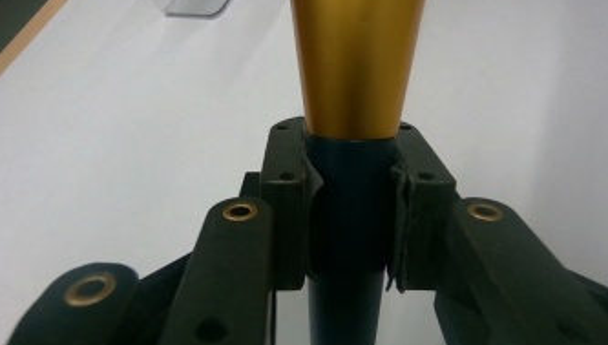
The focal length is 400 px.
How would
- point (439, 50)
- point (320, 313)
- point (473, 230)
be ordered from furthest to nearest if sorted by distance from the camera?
1. point (439, 50)
2. point (320, 313)
3. point (473, 230)

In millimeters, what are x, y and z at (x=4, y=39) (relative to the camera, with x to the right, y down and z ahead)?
(-1139, -508, 1521)

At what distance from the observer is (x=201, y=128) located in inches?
8.52

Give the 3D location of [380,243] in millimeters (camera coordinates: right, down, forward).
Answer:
(17, 16, 89)

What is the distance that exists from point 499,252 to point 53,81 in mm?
343

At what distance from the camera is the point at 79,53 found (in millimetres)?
317

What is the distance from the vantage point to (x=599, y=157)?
13.3 centimetres

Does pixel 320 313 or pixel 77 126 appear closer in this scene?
pixel 320 313

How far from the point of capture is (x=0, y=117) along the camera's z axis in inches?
12.18

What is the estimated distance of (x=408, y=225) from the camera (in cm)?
7.9

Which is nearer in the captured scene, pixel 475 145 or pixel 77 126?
pixel 475 145

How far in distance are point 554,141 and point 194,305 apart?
142 mm

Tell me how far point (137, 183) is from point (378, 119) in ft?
0.555

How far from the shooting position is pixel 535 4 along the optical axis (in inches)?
6.92

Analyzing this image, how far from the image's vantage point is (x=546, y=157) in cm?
14.0

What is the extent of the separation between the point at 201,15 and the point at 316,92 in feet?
0.747

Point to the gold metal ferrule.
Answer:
(356, 39)

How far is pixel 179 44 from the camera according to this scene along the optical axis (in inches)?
10.56

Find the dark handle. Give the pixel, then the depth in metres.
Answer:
(347, 223), 0.087 metres
